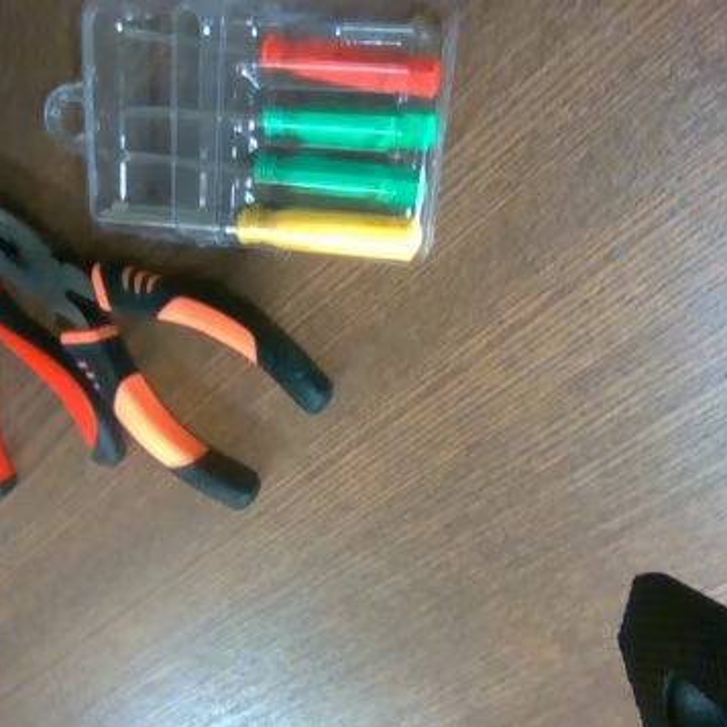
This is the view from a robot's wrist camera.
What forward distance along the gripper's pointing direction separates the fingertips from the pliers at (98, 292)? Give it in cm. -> 14.5
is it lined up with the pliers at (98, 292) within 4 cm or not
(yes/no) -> No
